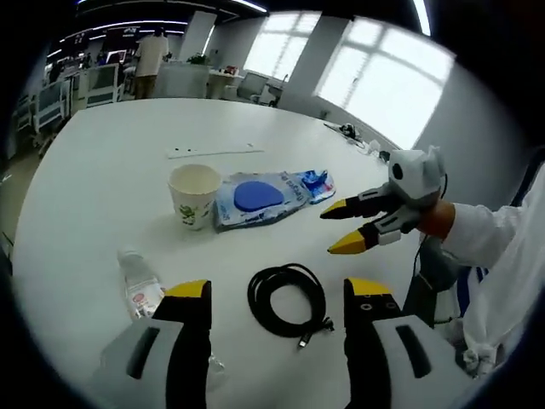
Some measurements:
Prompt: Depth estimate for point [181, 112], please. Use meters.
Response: About 0.57 m

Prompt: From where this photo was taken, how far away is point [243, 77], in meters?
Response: About 2.73 m

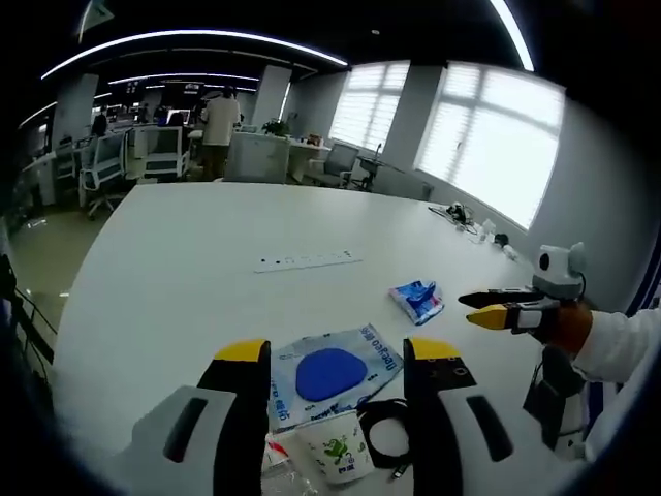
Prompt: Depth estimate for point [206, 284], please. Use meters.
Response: About 0.35 m

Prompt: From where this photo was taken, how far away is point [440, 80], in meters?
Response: About 2.09 m

